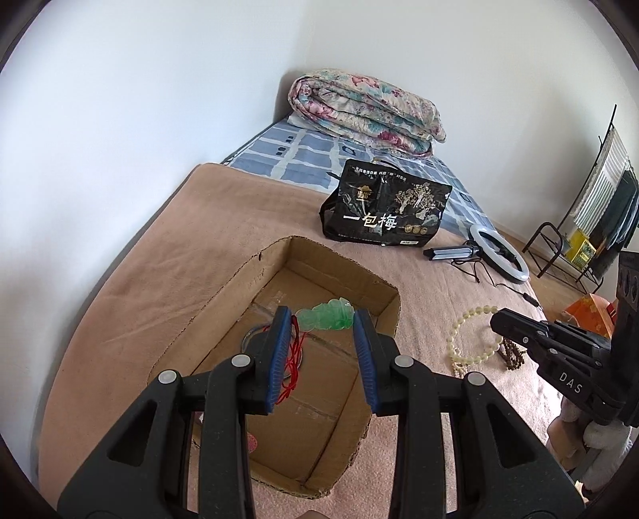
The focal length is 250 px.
> How much further away from here is point (310, 171) than point (423, 245)?
(a) 0.165 m (b) 0.247 m (c) 0.370 m (d) 0.110 m
a
> In this picture, how far from the camera is point (463, 195)?
(a) 1.010 m (b) 1.662 m (c) 0.614 m
a
> From the camera, how far is point (374, 240)?
(a) 0.681 m (b) 0.458 m (c) 0.308 m
b
> Is point (319, 281) nearer to the camera than point (343, 452), or the other way round?
(a) point (319, 281) (b) point (343, 452)
b
> Quick one: depth of point (359, 178)?
(a) 0.266 m (b) 0.385 m
b
> How much is the distance from point (319, 281) to point (343, 452)?
(a) 0.227 m (b) 0.158 m (c) 0.110 m
a
